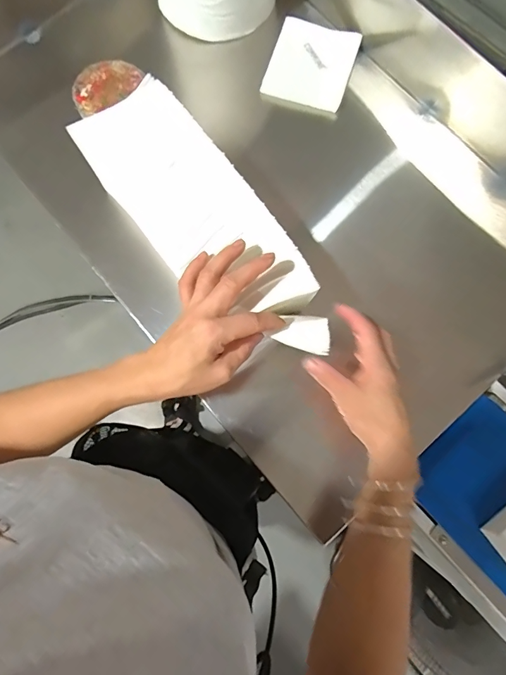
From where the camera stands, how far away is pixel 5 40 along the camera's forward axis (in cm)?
57.3

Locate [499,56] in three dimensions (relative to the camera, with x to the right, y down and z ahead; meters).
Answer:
(0.959, -1.089, 1.516)

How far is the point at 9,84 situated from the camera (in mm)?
619

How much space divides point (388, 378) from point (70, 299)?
4.392 feet

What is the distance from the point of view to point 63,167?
80.8 cm

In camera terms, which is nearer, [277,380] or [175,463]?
[175,463]

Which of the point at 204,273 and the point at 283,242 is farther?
the point at 283,242

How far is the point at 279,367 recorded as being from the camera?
92.7 cm

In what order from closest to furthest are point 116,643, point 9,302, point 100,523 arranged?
point 116,643 → point 100,523 → point 9,302

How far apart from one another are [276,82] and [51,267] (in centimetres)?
116.6

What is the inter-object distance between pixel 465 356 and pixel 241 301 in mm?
397

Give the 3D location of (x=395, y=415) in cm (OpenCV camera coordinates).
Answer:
(13.2, 7.2, 36.2)

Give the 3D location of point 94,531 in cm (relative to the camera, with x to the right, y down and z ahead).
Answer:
(-9.4, 11.5, 23.2)

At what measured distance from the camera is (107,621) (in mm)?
196

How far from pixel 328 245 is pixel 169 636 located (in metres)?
0.630

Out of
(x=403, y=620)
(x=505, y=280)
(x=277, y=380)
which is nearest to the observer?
(x=403, y=620)

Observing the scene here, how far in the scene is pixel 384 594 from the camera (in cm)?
32.5

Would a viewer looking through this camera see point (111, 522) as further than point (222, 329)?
No

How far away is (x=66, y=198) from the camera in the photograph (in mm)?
865

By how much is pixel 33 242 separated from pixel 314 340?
4.618 feet

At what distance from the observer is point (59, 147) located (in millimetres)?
770

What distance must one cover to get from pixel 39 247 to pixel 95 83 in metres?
1.138

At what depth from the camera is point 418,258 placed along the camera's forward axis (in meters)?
0.651
